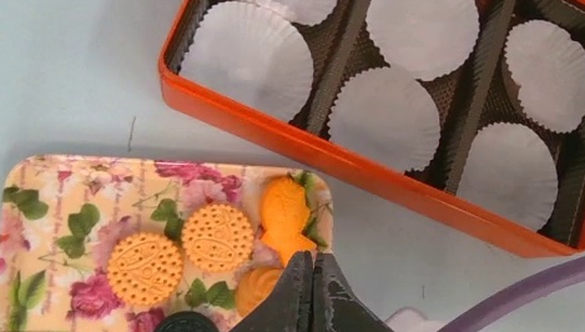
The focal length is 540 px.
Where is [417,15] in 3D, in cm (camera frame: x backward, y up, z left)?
(-42.2, 11.7, -9.8)

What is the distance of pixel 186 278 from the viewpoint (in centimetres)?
36.2

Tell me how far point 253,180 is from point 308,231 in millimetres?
53

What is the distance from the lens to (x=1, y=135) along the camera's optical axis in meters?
0.365

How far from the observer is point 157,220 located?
367 mm

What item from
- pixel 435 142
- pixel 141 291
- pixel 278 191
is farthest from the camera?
pixel 435 142

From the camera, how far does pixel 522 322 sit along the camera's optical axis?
0.401m

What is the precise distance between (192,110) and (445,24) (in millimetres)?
208

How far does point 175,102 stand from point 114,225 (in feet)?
0.303

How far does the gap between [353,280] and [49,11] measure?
286 mm

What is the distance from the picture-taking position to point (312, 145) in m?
0.352

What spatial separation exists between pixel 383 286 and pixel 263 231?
0.098 meters

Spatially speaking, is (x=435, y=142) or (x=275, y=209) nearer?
(x=275, y=209)

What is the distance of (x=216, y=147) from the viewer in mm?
389

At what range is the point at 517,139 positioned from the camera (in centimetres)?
41.1

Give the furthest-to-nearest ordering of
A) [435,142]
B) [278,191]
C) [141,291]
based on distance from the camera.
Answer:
1. [435,142]
2. [278,191]
3. [141,291]

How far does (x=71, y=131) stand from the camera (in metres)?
0.374

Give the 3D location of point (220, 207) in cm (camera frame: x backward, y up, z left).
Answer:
(-36.8, -2.9, 4.9)

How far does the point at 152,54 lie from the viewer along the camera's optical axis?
1.297 feet

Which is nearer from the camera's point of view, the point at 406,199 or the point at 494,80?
the point at 406,199

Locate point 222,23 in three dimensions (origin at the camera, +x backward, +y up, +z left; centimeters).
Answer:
(-40.0, 10.3, 5.0)

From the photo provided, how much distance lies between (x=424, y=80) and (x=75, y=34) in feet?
0.840

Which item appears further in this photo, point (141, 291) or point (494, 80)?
point (494, 80)
